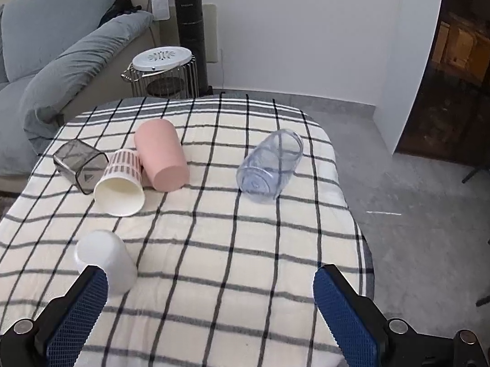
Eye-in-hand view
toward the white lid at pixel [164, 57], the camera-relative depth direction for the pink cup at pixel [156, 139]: farther
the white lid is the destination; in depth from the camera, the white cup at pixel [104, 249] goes farther
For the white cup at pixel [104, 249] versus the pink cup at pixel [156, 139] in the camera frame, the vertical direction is down.
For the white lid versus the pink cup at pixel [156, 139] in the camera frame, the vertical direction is up.
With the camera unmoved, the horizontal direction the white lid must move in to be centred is right.
